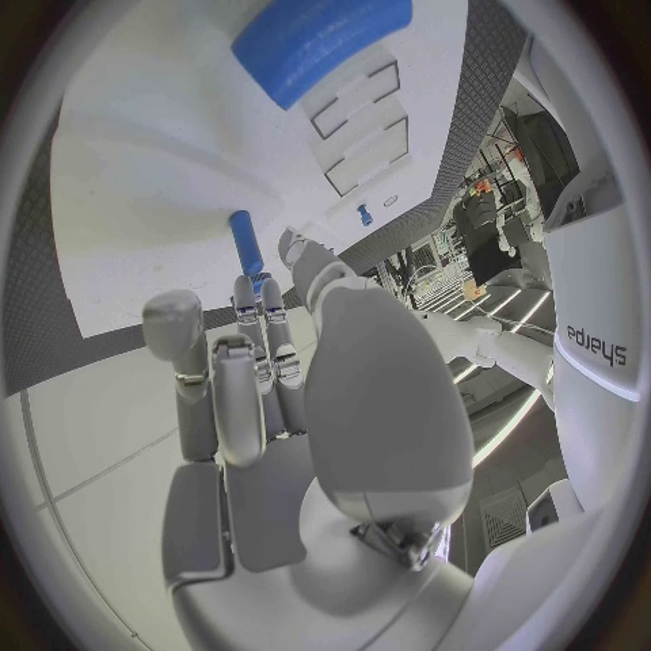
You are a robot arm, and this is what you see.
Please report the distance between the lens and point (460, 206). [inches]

52.0 in.

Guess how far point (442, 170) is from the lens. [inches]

7.6 in.

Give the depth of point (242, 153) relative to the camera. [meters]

0.082 m.

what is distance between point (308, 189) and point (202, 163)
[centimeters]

8.9 cm.

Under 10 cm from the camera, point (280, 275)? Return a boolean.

False

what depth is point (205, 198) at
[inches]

3.7 in.

